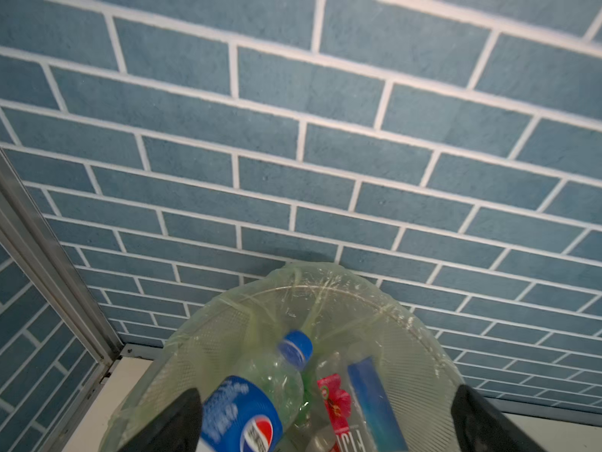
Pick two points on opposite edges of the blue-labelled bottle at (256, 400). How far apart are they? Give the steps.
Actual size ≈ 6.0 cm
Opposite edges: (228, 376), (287, 427)
Apparent size = √((287 - 228)² + (427 - 376)²) = 78 px
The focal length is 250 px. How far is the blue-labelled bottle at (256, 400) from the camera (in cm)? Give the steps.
Depth = focal length · actual size / apparent size = 250 · 6.0 / 78 = 19.2 cm
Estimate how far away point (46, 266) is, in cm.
33.0
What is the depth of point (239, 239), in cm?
31.8
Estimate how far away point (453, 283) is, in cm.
33.9
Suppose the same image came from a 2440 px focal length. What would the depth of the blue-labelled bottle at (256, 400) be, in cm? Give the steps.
Depth = focal length · actual size / apparent size = 2440 · 6.0 / 78 = 187.7 cm
